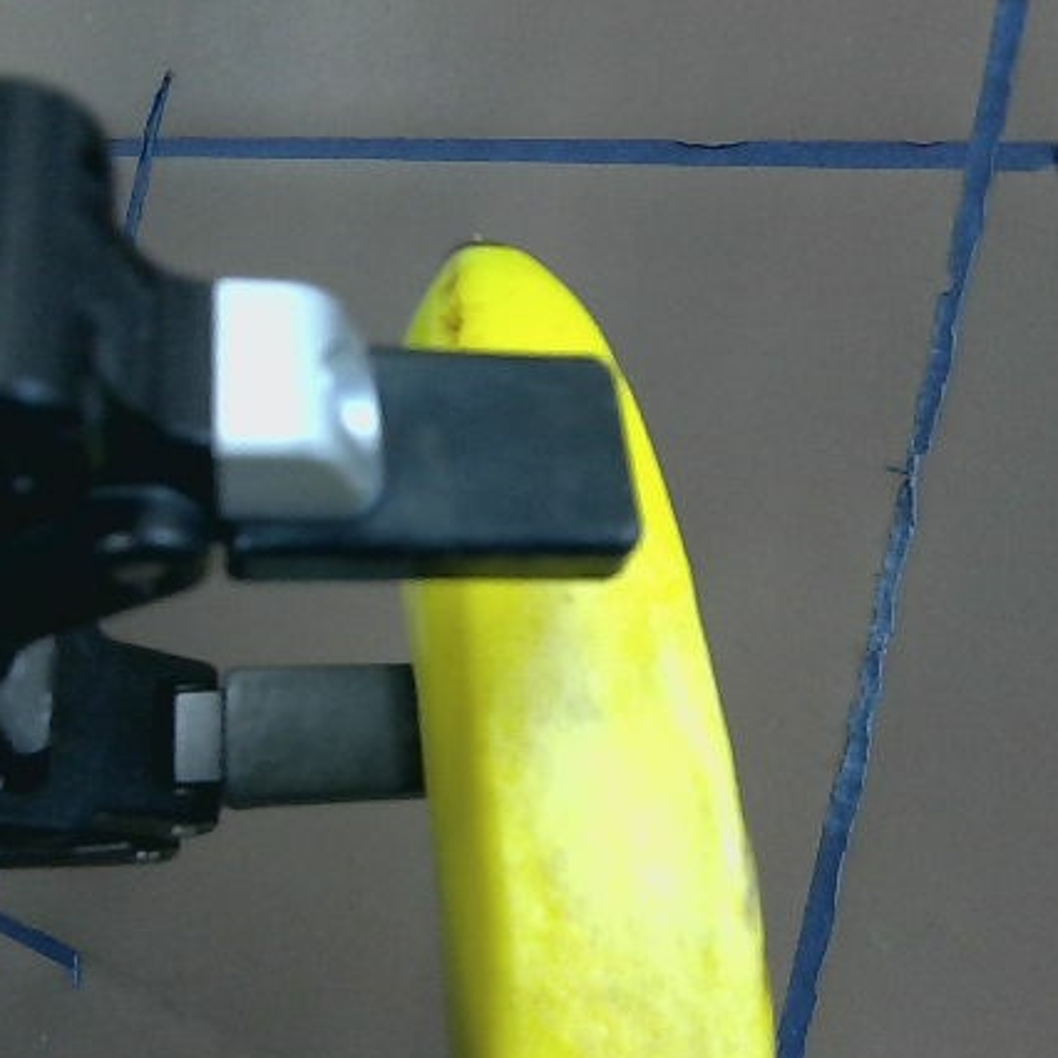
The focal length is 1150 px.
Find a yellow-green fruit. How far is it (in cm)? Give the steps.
Location: (597, 865)
Endpoints: (427, 788), (731, 759)
Apparent size = sqrt((731 - 427)^2 + (788 - 759)^2) = 305 px
Physical size: about 3.7 cm
Depth = focal length * physical size / apparent size = 1150 * 3.7 / 305 = 14.0 cm
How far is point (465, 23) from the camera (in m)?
0.498
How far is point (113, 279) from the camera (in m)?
0.103
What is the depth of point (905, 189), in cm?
40.0
